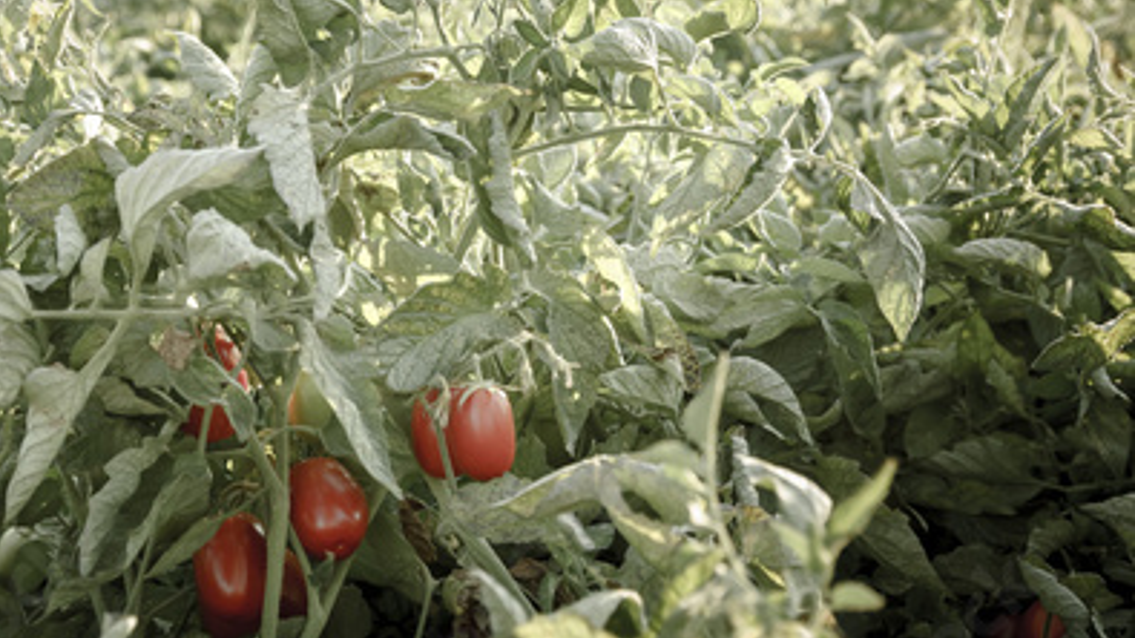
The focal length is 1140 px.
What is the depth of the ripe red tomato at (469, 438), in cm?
74.8
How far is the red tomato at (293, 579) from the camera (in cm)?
83.5
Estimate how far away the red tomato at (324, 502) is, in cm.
75.3
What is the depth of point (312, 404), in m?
0.79
